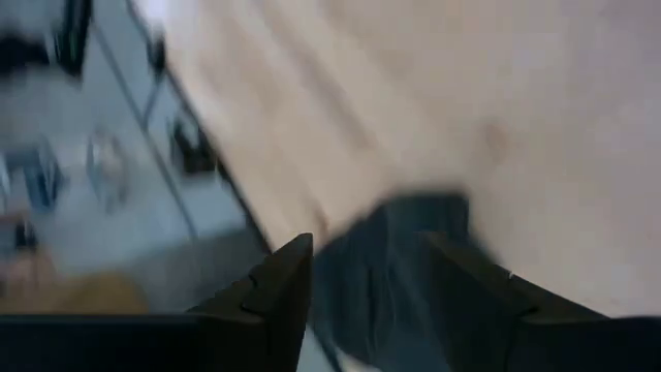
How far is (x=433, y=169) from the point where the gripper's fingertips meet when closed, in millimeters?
170

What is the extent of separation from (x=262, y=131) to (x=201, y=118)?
4.90 inches

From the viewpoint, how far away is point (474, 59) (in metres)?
0.229

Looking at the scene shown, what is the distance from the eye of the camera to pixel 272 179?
379mm

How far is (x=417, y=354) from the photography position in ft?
0.751

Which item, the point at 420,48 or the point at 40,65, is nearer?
the point at 420,48

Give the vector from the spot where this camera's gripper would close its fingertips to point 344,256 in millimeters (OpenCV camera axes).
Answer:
(0, 43, 199)

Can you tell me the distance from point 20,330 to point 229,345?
2.2 cm

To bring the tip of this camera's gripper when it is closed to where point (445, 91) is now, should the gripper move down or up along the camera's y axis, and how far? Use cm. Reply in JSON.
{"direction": "up", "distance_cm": 9.0}

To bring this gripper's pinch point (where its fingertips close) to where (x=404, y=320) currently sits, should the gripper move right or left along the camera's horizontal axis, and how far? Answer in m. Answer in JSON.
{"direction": "right", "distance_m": 0.040}

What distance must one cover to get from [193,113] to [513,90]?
0.394 m

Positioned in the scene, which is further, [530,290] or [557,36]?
[557,36]

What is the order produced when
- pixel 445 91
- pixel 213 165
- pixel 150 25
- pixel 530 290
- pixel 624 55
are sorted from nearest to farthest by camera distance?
pixel 530 290
pixel 624 55
pixel 445 91
pixel 213 165
pixel 150 25

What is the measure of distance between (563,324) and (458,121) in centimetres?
21.5

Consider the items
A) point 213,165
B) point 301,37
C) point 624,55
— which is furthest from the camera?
point 213,165

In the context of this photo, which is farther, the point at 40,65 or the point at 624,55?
the point at 40,65

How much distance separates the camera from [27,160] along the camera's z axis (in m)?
2.736

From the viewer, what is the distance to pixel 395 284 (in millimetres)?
248

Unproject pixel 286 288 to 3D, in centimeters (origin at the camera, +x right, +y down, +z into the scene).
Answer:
(-1.0, 2.1, 7.0)

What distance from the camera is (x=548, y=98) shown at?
0.679 ft

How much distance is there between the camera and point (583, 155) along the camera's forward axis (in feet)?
0.661

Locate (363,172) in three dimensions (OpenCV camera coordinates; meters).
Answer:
(0.027, -0.016, 0.302)

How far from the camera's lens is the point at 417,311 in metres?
0.226

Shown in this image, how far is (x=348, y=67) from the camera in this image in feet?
0.959

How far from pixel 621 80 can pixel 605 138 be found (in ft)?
0.107

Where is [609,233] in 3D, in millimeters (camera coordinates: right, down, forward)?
(168, 26, 200)

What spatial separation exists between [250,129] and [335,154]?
0.415 ft
